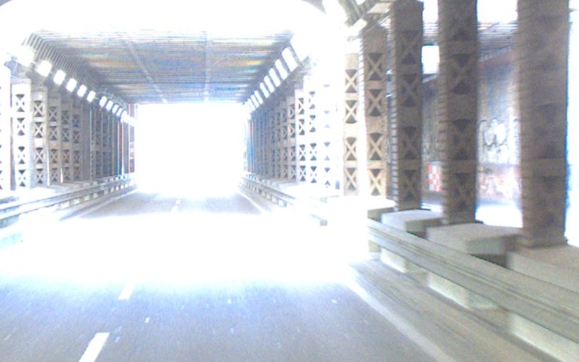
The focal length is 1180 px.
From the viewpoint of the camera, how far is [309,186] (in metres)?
31.9

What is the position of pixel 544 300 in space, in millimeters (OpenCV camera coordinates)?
(1883, 839, 8864)

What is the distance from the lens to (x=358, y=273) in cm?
1624

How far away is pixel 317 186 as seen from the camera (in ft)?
99.6

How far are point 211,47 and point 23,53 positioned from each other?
7295mm

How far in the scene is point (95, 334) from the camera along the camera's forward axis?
1091cm

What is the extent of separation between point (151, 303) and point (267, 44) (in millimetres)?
22034

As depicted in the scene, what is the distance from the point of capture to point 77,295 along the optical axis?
46.5 ft

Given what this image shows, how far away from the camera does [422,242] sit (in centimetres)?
1316

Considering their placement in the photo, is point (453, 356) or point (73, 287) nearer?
point (453, 356)

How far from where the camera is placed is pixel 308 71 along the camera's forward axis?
30.7 m

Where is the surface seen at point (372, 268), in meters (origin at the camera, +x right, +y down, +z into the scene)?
(1.08, 1.09, 15.49)

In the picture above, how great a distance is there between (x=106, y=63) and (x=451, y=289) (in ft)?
94.2

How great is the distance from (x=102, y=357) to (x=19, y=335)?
1.83m

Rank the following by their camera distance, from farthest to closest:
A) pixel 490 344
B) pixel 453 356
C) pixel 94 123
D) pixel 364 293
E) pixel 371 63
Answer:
pixel 94 123
pixel 371 63
pixel 364 293
pixel 453 356
pixel 490 344

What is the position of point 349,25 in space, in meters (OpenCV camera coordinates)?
(1.14, -2.86, 22.79)

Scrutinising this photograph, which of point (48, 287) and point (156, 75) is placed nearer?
point (48, 287)

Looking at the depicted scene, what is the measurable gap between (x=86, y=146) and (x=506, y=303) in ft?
133

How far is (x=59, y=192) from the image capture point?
117ft

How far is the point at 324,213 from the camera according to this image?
2392cm

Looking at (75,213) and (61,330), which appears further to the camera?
(75,213)

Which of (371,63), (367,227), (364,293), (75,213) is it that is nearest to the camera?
(364,293)

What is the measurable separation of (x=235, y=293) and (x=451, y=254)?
3.48 metres
